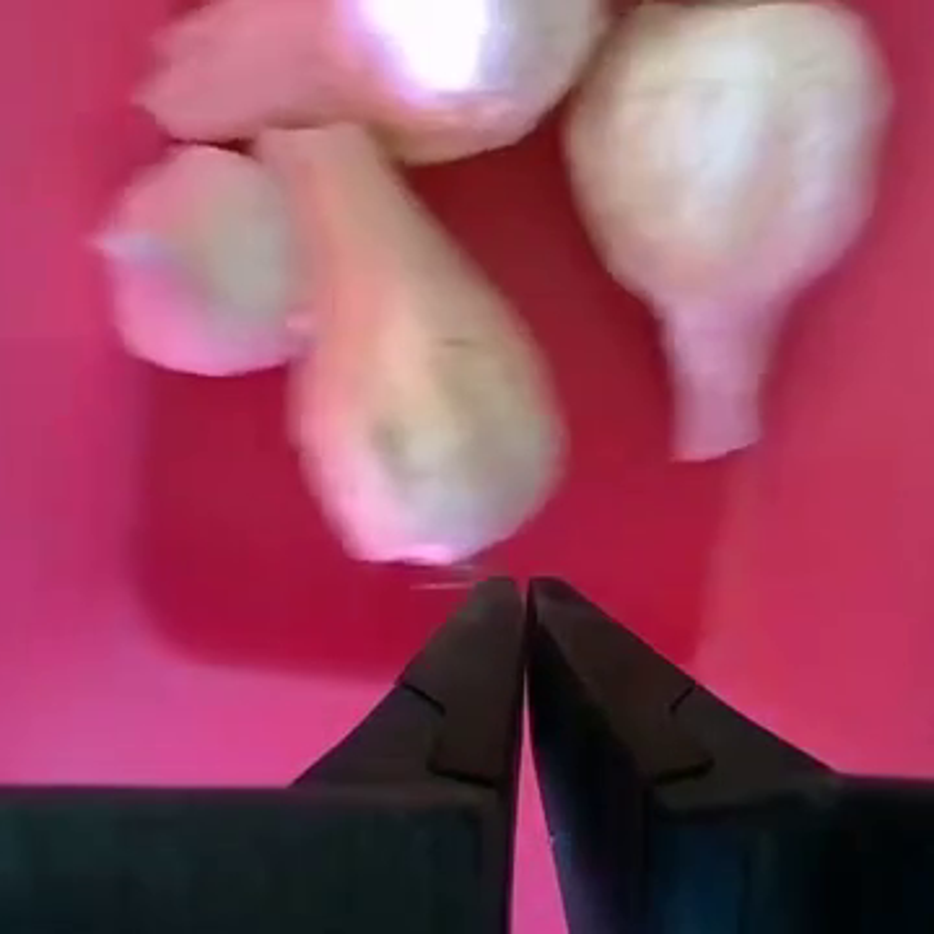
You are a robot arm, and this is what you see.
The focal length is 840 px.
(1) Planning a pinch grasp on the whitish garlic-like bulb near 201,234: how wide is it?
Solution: 28 mm
